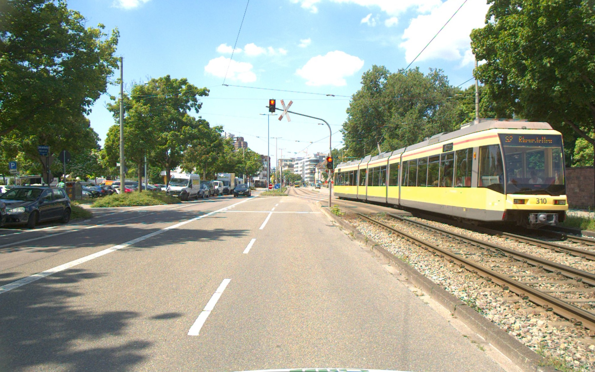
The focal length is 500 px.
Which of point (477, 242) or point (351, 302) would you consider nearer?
point (351, 302)

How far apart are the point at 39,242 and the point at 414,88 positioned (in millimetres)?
63134

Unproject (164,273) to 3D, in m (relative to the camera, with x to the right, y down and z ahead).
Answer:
(-2.33, 1.46, 8.47)

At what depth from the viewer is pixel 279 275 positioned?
8.40m

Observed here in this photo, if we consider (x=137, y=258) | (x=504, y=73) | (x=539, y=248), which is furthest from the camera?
(x=504, y=73)

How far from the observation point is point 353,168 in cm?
4256

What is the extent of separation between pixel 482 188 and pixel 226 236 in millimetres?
8071

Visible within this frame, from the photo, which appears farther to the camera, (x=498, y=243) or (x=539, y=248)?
(x=498, y=243)

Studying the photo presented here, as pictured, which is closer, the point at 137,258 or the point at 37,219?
the point at 137,258

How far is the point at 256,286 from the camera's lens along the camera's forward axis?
24.9 ft

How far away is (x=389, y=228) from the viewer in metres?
17.3

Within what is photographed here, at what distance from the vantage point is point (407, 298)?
6953mm

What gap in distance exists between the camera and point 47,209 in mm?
19533

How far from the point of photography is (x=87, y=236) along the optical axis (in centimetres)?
1477

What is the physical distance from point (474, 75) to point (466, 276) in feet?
73.5

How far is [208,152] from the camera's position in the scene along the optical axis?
71.8 meters

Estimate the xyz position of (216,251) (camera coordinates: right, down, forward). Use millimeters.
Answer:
(-1960, 1486, 11448)

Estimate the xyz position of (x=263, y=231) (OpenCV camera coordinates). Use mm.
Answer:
(-1278, 1513, 16441)

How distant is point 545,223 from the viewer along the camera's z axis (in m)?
14.2

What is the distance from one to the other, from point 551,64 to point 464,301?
1841cm

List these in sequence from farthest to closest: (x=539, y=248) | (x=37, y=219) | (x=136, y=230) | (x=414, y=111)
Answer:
(x=414, y=111), (x=37, y=219), (x=136, y=230), (x=539, y=248)

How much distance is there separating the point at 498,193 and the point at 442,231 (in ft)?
7.01

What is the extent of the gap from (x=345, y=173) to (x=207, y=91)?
58.7 ft
